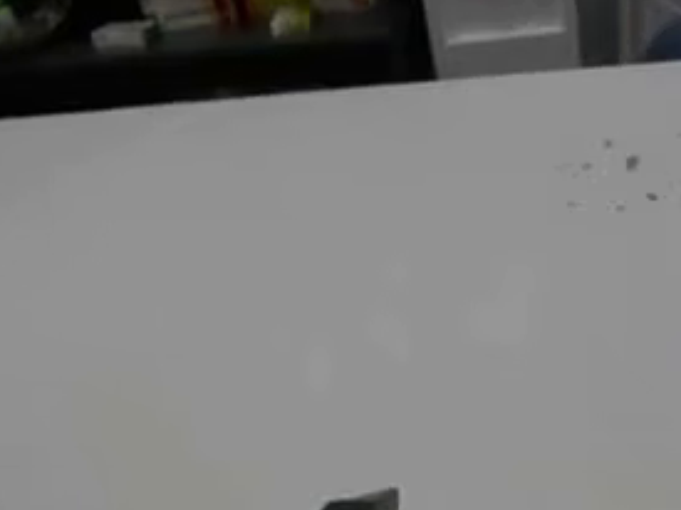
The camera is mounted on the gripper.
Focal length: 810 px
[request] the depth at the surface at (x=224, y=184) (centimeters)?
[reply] approximately 59.7 cm
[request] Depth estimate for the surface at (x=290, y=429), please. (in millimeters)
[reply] approximately 381 mm
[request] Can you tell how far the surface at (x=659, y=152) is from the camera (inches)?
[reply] approximately 19.7 in
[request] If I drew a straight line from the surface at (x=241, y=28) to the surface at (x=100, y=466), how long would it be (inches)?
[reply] approximately 66.6 in
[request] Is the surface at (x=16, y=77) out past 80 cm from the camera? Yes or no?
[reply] yes
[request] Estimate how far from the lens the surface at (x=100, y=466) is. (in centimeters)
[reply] approximately 39.4 cm
